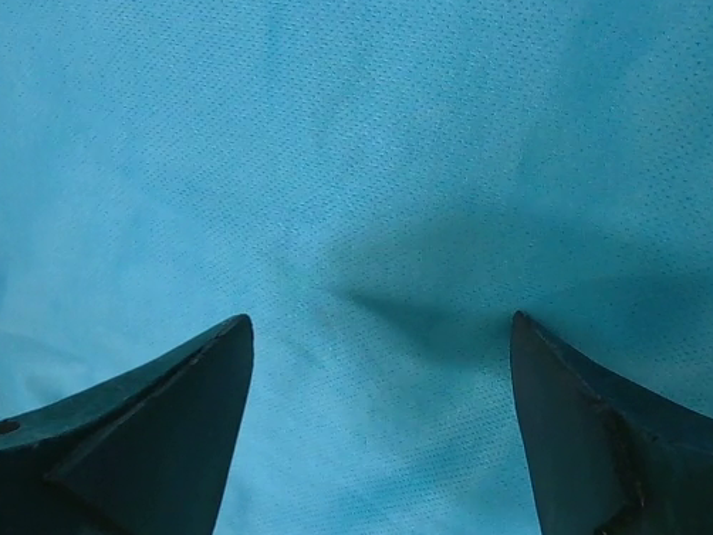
**Along the approach vector, what's the offset from the TCP to the cloth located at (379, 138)? Use millimeters. Answer in JSON.**
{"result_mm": 37}

**If the jaws kept going straight ahead, would they pass within 20 mm of the cloth? Answer in JSON.**
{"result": false}

